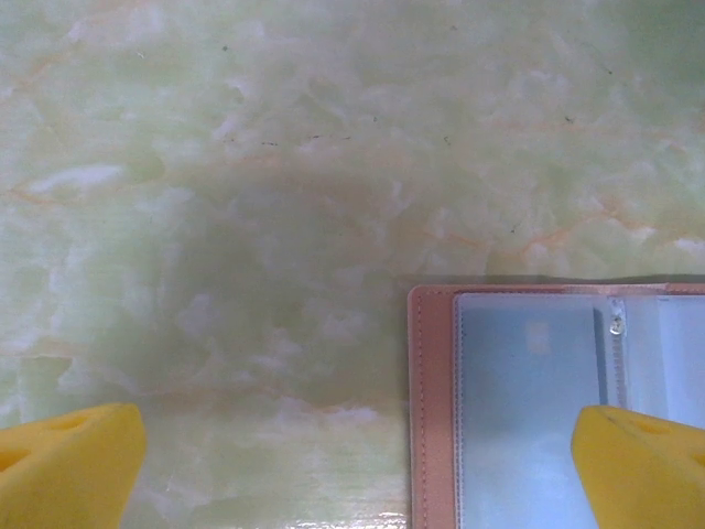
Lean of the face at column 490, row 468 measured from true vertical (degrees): 82
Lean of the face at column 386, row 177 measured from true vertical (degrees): 90
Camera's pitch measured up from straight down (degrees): 10
